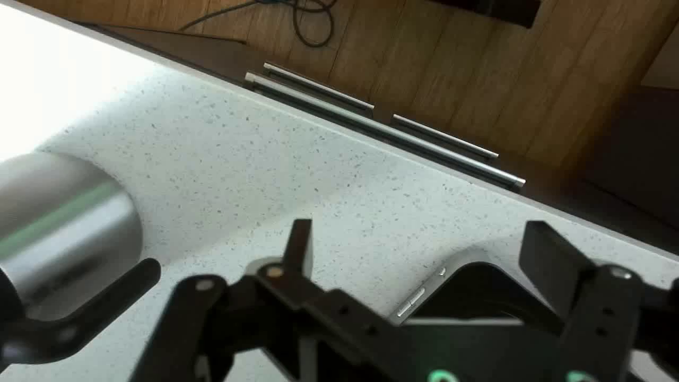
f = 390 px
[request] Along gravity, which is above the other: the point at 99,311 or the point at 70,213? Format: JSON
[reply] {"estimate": "point at 99,311"}
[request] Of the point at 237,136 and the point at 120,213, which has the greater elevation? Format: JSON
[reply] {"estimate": "point at 120,213"}
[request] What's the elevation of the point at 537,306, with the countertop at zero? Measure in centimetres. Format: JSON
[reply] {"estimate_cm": 2.8}
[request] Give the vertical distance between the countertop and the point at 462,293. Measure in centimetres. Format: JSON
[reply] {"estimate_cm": 2.5}
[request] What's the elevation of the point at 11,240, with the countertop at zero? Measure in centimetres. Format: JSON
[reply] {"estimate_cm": 12.2}
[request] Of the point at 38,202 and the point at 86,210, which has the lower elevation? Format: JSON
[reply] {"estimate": "point at 86,210"}
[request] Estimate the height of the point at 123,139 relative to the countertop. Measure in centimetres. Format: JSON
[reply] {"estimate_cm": 0.0}
